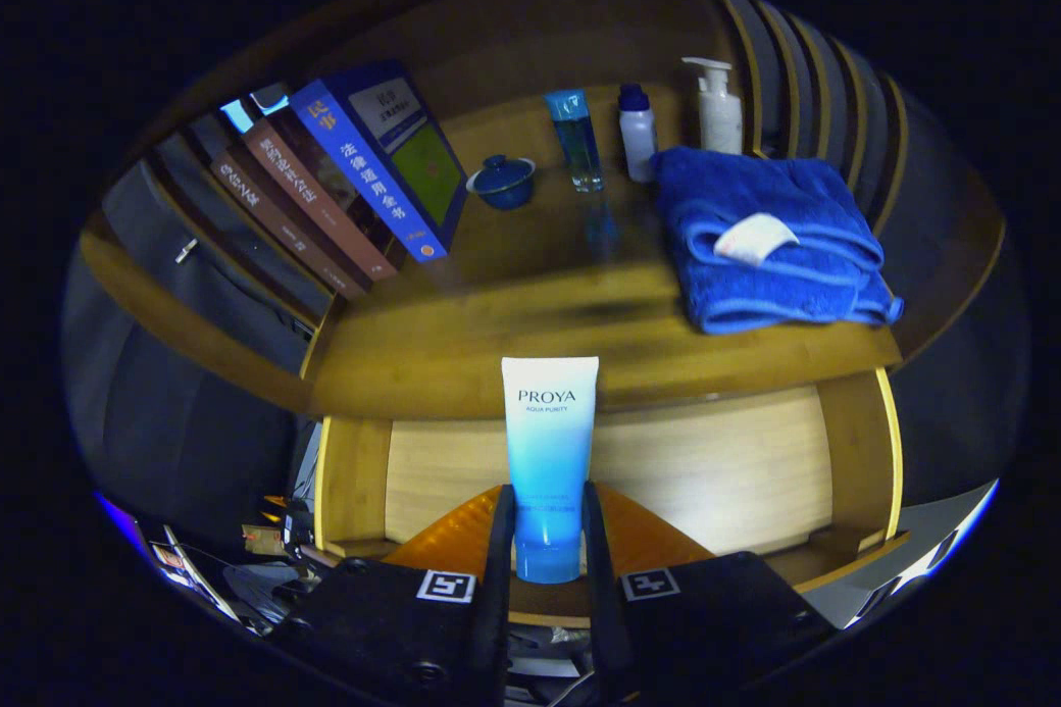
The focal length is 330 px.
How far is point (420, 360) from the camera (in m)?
0.26
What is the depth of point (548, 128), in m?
0.31
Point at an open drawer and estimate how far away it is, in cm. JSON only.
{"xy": [707, 461], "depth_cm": 25.4}
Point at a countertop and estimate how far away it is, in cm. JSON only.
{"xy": [523, 330], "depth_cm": 25.2}
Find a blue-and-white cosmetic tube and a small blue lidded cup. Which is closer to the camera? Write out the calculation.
Blue-and-white cosmetic tube: at (547, 453), depth ≈ 14.3 cm
Small blue lidded cup: at (501, 183), depth ≈ 28.7 cm
Compare the depths: 14.3 < 28.7
Closer: blue-and-white cosmetic tube
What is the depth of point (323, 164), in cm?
19.8
